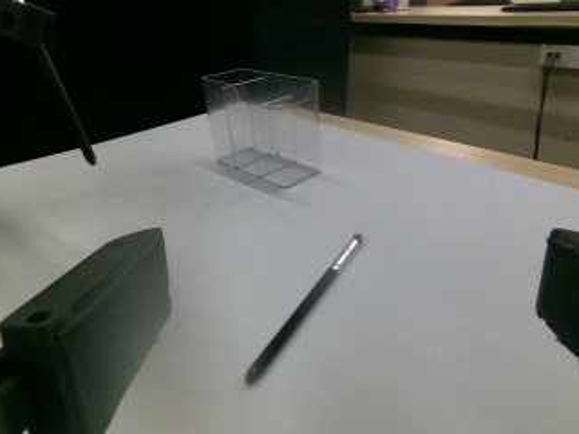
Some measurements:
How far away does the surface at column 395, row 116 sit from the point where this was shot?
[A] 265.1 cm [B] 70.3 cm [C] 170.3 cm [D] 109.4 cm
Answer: C
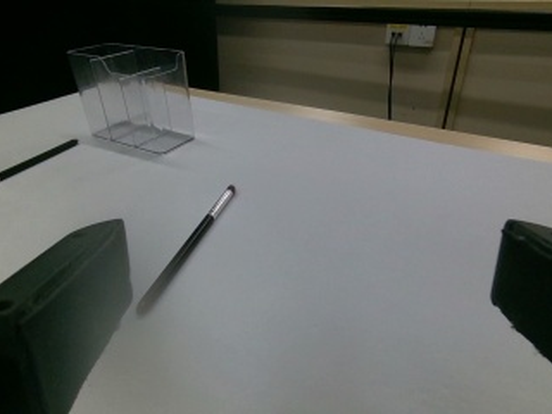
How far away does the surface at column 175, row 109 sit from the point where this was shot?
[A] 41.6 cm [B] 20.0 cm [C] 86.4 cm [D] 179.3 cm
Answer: A
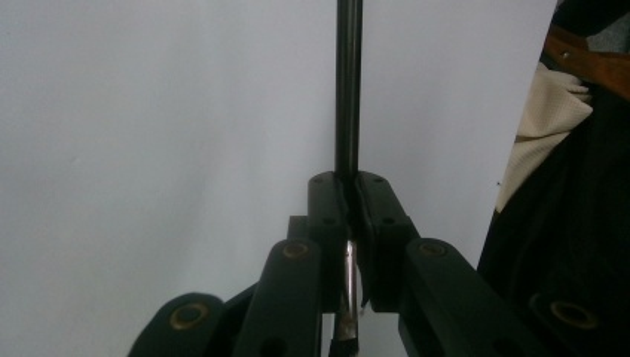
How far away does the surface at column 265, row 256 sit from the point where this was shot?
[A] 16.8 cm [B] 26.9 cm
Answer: A
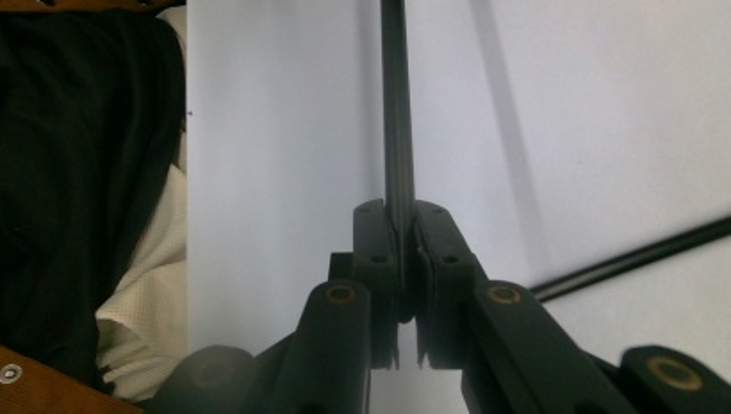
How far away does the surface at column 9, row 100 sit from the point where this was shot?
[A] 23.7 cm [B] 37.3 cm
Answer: A
